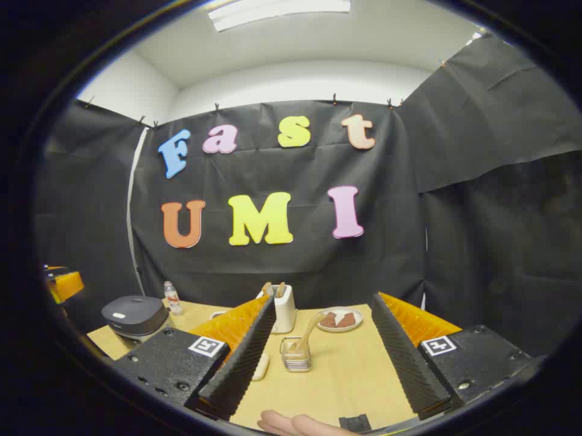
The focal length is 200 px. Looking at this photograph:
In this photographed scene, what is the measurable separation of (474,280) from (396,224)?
56.3 centimetres

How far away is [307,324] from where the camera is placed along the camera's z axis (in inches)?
27.38

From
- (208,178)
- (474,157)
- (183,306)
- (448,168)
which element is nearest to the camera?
(474,157)

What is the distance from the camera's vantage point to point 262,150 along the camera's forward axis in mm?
1106

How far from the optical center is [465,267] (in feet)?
1.924

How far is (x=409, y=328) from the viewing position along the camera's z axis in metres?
0.081

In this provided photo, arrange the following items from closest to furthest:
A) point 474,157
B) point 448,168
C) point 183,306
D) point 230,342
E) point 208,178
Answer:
point 230,342 → point 474,157 → point 448,168 → point 183,306 → point 208,178

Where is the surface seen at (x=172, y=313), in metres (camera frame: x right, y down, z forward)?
(-0.619, 0.525, 0.725)

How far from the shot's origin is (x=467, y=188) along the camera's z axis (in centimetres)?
56.7

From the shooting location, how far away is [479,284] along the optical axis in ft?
1.580

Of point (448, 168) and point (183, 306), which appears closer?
point (448, 168)

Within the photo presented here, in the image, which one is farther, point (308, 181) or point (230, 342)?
point (308, 181)

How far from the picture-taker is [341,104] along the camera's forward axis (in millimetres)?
1120

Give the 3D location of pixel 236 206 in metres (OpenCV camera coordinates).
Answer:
(-0.311, -0.075, 1.069)

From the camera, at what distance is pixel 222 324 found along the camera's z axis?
0.100m

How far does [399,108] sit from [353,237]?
3.595 ft

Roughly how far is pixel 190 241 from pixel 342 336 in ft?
3.157

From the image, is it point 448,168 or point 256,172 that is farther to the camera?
point 256,172

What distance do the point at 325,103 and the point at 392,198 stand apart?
87.2 cm

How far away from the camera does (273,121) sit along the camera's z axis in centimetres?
112.9

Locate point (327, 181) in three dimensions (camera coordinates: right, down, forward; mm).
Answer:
(200, -232, 1053)

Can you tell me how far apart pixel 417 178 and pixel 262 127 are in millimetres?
1023

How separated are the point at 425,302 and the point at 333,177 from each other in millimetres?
1050
